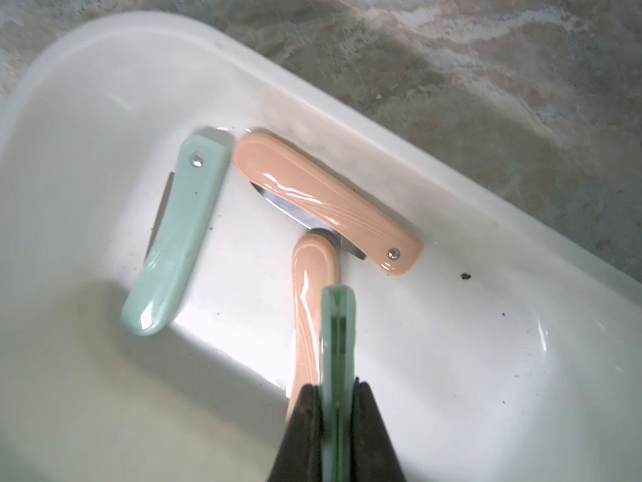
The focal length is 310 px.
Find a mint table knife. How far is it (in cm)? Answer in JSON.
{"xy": [149, 308], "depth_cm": 15.1}
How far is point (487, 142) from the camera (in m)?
0.153
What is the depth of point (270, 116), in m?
0.133
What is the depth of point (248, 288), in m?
0.154
